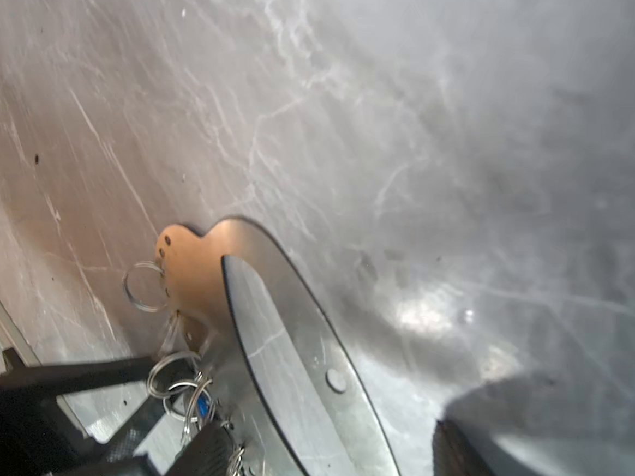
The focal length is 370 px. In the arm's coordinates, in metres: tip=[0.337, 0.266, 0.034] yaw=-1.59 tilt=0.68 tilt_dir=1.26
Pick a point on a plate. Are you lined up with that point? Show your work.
Plate: pixel (366, 435)
Where the gripper would land if lowered vertically: (365, 394)
Error right in the image ≈ 0.001 m
Error up in the image ≈ -0.014 m
Image right, in the arm's axes = (cos(yaw), sin(yaw)) = (cos(-1.59), sin(-1.59)) = (-0.019, -1.000)
Image up, in the arm's axes = (-sin(yaw), cos(yaw)) = (1.000, -0.019)
Move = error right × image right + error up × image up = 0.001 × (-0.019, -1.000) + (-0.014) × (1.000, -0.019) = (-0.014, -0.001) m
New position = tip + move = (0.337, 0.266) + (-0.014, -0.001) = (0.323, 0.265) m
Length of the move = √((-0.014)² + (-0.001)²) = 0.014 m
Lined up (within 0.02 m)? 0.014 < 0.02, so yes
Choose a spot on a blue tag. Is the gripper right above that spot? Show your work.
Blue tag: pixel (204, 404)
Where the gripper would land if lowered vertically: (365, 394)
Error right in the image ≈ -0.082 m
Error up in the image ≈ -0.045 m
Image right, in the arm's axes = (cos(yaw), sin(yaw)) = (cos(-1.59), sin(-1.59)) = (-0.019, -1.000)
Image up, in the arm's axes = (-sin(yaw), cos(yaw)) = (1.000, -0.019)
Move = error right × image right + error up × image up = -0.082 × (-0.019, -1.000) + (-0.045) × (1.000, -0.019) = (-0.043, 0.083) m
New position = tip + move = (0.337, 0.266) + (-0.043, 0.083) = (0.294, 0.349) m
Length of the move = √((-0.043)² + 0.083²) = 0.093 m
Lined up (within 0.02 m)? 0.093 ≥ 0.02, so no
